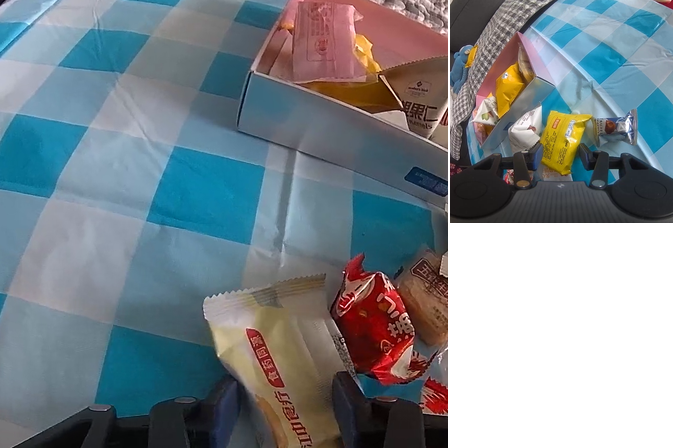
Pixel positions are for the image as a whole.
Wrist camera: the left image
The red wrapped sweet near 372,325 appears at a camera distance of 15 centimetres.
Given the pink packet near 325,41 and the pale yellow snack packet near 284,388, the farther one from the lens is the pink packet.
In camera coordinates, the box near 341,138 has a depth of 22 centimetres.
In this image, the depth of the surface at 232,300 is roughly 15 centimetres.
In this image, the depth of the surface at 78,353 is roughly 16 centimetres.
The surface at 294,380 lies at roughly 13 centimetres from the camera.
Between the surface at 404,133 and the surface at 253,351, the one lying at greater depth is the surface at 404,133.
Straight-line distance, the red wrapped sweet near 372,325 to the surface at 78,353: 13 centimetres.
